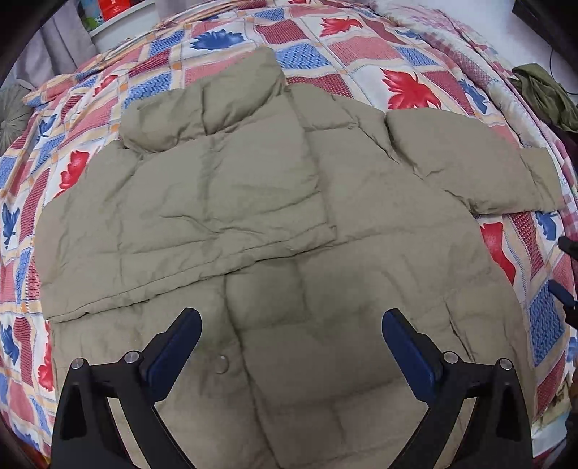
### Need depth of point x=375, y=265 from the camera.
0.165 m

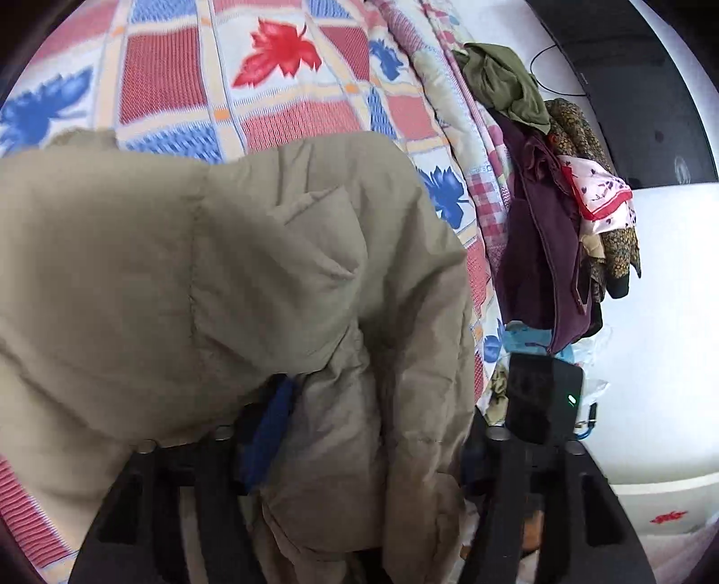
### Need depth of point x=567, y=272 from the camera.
0.404 m

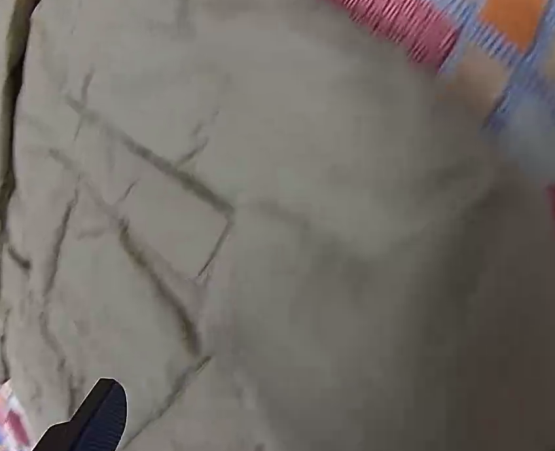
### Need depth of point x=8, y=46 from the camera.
0.207 m

